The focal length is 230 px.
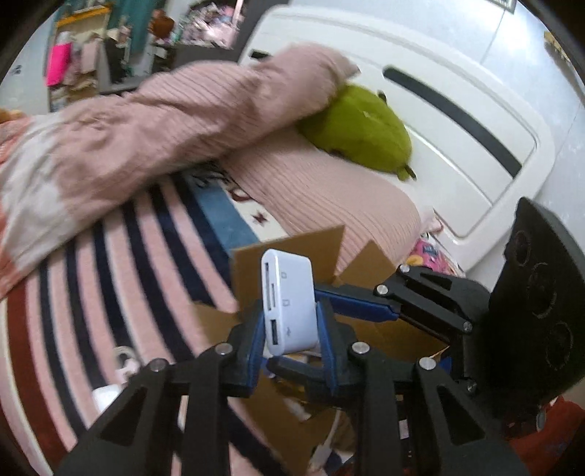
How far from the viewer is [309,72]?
0.380 metres

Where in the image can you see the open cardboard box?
(293,249)

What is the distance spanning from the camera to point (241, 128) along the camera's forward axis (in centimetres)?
41.1

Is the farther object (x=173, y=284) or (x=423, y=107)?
(x=423, y=107)

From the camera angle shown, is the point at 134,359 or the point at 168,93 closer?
the point at 134,359

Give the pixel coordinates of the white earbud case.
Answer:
(106, 397)

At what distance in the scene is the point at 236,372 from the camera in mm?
71

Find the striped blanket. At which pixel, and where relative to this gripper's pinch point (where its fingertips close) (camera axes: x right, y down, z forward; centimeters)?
(121, 278), offset (-26.5, 1.3, 14.3)

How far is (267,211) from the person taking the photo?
0.470 meters

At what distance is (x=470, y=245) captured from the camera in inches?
20.20

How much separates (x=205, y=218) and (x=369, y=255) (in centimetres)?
31.2

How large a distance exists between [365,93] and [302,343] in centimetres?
65.3

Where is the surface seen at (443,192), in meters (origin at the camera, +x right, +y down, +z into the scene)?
(0.449, -0.164, 0.538)

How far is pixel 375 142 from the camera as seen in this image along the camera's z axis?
1.619 feet

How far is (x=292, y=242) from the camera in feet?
0.689

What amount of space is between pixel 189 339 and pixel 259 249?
0.181 metres

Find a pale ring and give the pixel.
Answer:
[124,357]

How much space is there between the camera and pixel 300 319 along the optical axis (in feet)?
0.347

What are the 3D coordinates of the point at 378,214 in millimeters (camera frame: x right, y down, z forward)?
(172, -67, 419)

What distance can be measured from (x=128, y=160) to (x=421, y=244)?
633 millimetres

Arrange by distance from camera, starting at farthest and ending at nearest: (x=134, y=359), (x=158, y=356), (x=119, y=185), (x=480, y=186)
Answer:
(x=480, y=186)
(x=119, y=185)
(x=158, y=356)
(x=134, y=359)

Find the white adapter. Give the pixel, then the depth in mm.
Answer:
[289, 293], 108 mm
